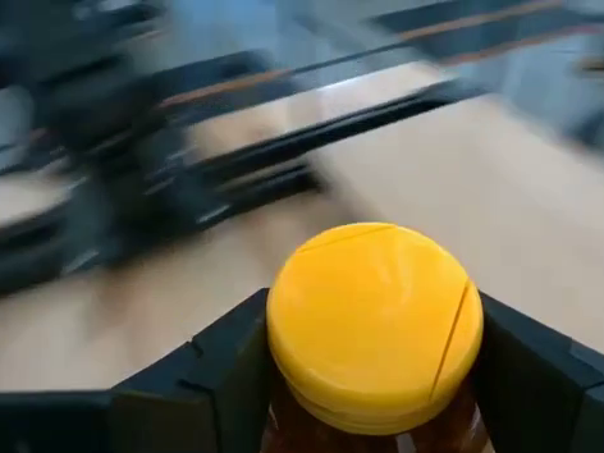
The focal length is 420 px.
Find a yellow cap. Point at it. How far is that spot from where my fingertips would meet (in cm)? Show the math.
Where the fingertips would meet: at (373, 302), depth ≈ 10.9 cm
Yellow cap: at (375, 302), depth ≈ 8.4 cm
Ahead = object depth − fingertip depth = 8.4 − 10.9 = -2.5 cm
Right of the fingertips ≈ -0.2 cm
Down from the fingertips ≈ -0.4 cm
Total distance = √(ahead² + right² + down²) = √((-2.5)² + (-0.2)² + (-0.4)²) = 2.5 cm
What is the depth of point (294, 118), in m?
0.506
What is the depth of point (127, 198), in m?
0.332
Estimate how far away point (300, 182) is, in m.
0.400
